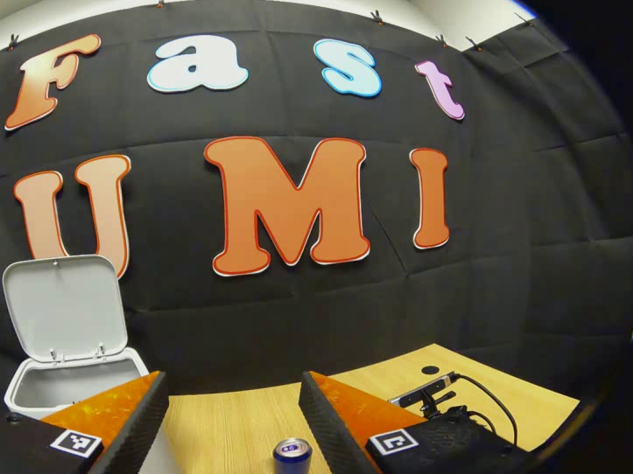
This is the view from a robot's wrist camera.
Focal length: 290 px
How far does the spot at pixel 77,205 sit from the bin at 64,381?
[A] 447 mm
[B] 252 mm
[A] 447 mm
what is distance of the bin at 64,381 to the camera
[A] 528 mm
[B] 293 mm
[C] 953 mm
[B] 293 mm
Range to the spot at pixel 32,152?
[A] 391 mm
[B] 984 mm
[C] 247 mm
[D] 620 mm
[A] 391 mm
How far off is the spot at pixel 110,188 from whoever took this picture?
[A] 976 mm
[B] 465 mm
[B] 465 mm
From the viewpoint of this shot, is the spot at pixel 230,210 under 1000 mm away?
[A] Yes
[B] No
[A] Yes
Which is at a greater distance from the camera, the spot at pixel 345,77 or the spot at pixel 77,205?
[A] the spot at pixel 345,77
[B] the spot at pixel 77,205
[A] the spot at pixel 345,77
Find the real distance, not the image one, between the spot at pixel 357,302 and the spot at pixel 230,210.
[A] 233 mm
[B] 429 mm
[B] 429 mm
